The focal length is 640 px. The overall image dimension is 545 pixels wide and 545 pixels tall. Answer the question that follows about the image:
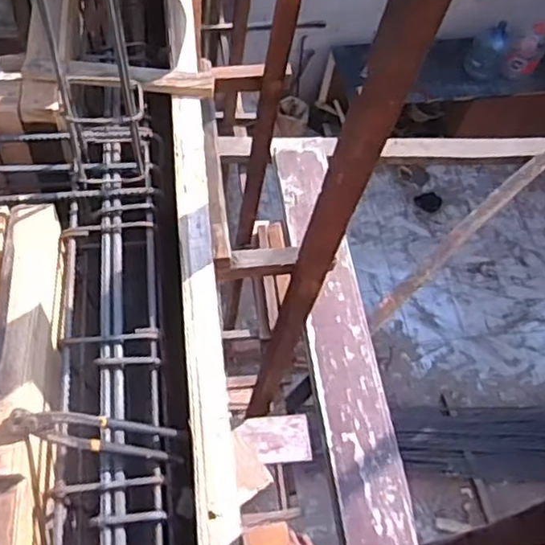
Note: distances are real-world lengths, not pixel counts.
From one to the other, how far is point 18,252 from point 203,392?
33.2 centimetres

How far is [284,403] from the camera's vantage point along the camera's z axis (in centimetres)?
236.2

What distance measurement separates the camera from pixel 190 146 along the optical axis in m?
1.01

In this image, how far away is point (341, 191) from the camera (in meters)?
1.17

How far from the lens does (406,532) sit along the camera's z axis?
2148mm

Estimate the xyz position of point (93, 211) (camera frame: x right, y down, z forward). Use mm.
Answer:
(-288, -101, 1009)

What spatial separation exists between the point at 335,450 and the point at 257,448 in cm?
25.4

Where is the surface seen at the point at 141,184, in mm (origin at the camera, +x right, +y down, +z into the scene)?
(-215, -145, 1024)

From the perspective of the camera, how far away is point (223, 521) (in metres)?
0.80

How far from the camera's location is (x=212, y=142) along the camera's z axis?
161.4 cm

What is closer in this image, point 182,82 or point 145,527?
point 145,527

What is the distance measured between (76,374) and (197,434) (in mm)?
295

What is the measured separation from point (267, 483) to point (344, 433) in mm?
296

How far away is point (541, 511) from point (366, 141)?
0.59 m

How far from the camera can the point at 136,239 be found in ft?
3.26

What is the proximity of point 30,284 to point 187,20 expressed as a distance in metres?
0.56

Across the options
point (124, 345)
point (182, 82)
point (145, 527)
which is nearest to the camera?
point (145, 527)

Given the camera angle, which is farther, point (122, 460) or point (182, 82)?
point (182, 82)

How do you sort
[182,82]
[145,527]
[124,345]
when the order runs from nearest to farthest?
[145,527] → [124,345] → [182,82]

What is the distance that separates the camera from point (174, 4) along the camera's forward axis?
1145 mm

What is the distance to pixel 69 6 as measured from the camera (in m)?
1.17

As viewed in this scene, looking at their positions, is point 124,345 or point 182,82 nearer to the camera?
point 124,345

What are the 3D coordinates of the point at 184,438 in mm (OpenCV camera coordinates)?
(-112, 199, 850)
